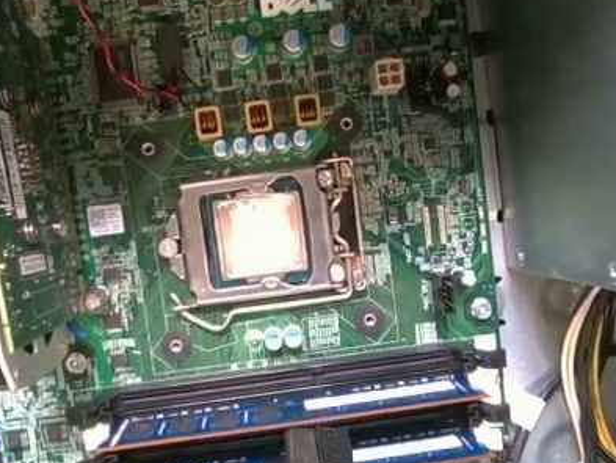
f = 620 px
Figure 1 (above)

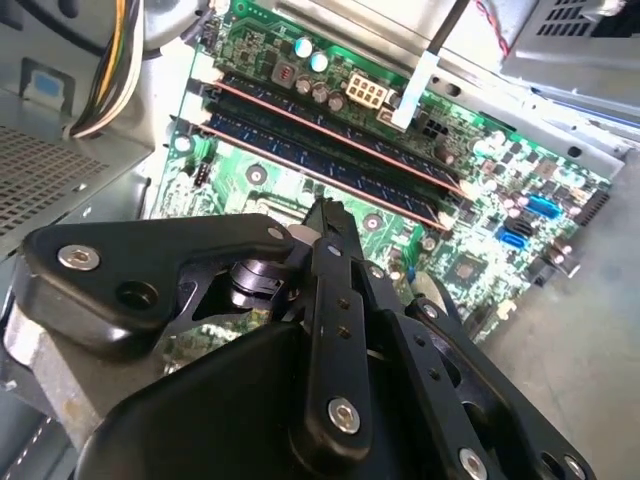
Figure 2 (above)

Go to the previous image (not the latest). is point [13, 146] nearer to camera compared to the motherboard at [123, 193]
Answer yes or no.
yes
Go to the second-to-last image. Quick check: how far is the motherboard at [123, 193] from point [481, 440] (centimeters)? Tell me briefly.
About 16.0 cm, straight-line.
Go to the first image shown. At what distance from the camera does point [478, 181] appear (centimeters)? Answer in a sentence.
Point [478, 181] sits about 24.2 cm away.
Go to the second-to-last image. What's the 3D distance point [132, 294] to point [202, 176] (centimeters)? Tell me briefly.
Straight line: 5.2 cm.
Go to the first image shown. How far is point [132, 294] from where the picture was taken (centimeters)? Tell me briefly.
Maybe 23.1 cm.
